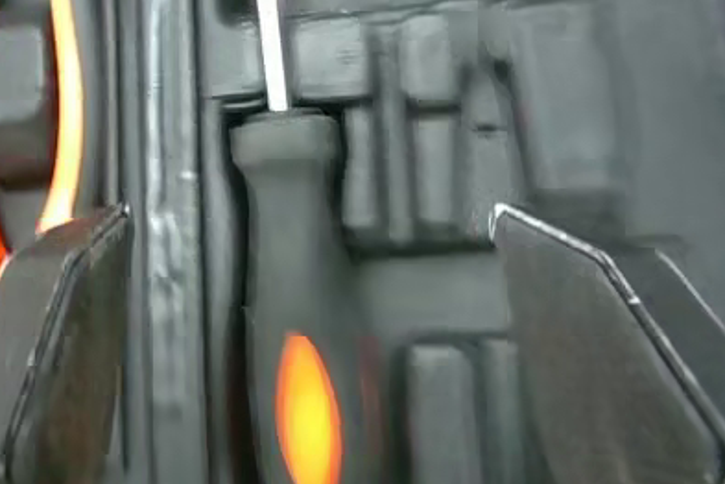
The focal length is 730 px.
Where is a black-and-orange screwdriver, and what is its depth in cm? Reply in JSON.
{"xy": [299, 372], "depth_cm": 12.5}
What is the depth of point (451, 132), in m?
0.133
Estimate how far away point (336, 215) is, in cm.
13.5
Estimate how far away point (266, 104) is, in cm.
13.8
